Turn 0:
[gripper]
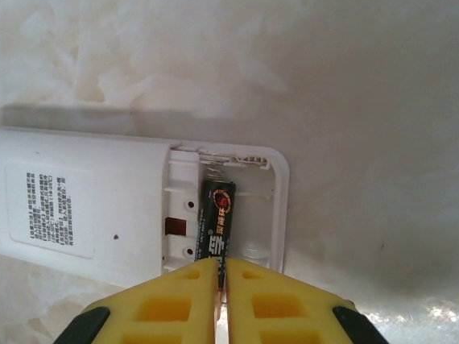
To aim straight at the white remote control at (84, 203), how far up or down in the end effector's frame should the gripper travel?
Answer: up 0.01 m
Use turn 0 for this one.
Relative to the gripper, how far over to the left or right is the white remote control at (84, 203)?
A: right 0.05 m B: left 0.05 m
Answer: B
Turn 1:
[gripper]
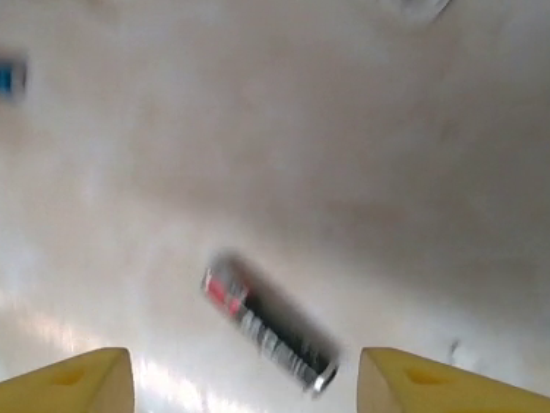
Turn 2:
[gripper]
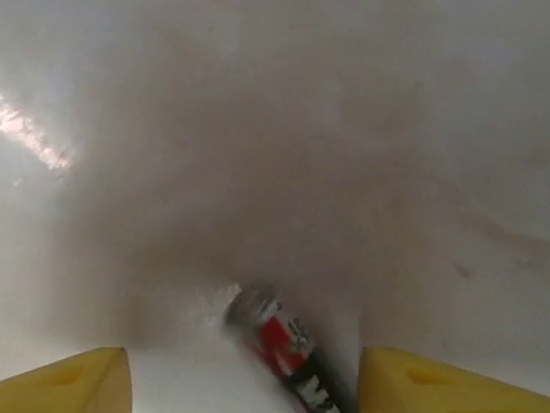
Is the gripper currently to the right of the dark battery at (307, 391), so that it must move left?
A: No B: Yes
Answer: A
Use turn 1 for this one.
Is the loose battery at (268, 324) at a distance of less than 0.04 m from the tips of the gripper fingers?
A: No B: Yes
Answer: A
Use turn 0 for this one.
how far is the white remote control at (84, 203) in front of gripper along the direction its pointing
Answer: 0.02 m
